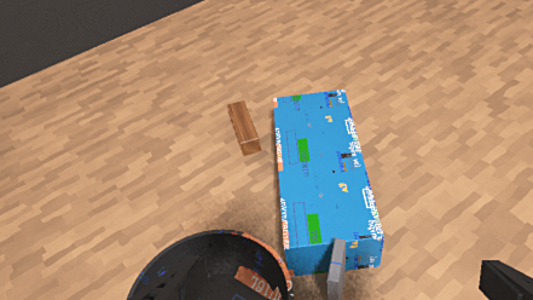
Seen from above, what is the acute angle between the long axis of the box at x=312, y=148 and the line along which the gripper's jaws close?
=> roughly 84°
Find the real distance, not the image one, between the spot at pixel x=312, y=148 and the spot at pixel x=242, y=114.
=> roughly 13.4 centimeters
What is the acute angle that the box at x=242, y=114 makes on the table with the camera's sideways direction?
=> roughly 75°
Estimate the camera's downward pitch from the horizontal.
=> roughly 44°
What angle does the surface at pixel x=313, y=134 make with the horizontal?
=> roughly 0°
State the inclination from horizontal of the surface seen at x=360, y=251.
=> roughly 90°
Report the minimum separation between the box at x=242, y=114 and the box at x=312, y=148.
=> roughly 2.2 centimeters
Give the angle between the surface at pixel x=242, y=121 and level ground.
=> roughly 0°
